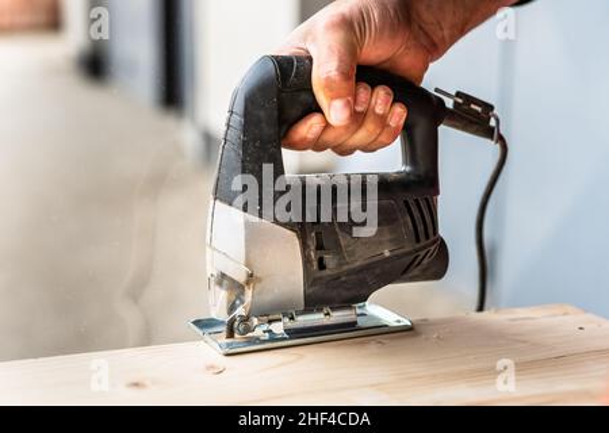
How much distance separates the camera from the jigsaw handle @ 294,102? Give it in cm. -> 92.7 centimeters.
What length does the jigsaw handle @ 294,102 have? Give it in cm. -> 13.1 centimeters.
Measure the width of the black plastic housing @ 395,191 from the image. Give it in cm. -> 12.7 centimeters.
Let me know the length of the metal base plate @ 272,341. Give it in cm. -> 13.4 centimeters.
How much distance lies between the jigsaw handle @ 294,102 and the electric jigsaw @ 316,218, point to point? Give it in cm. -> 7.5 centimeters.
